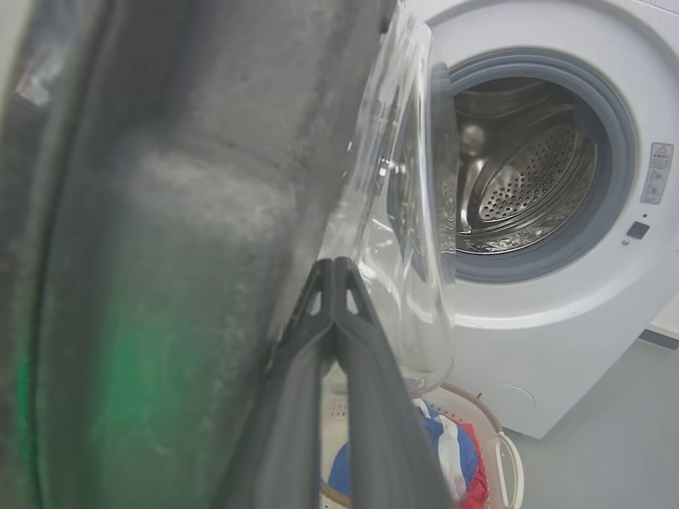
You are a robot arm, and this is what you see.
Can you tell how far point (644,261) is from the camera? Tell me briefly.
From where the picture was taken, point (644,261) is about 0.474 m away.
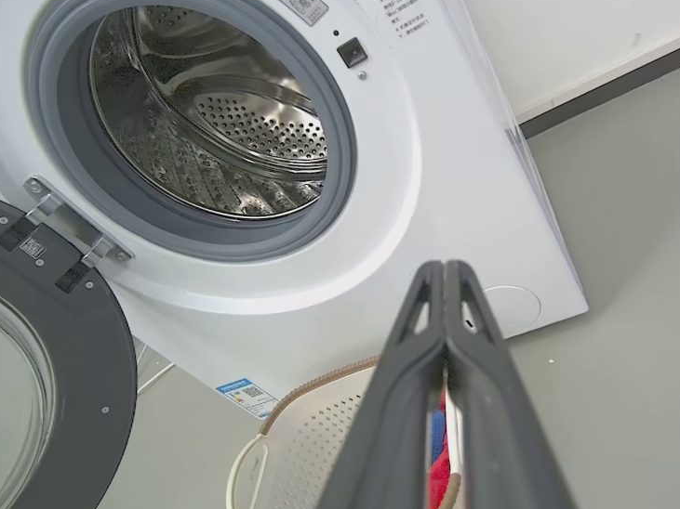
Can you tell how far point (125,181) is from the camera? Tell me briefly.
From where the picture was taken, point (125,181) is about 0.633 m away.
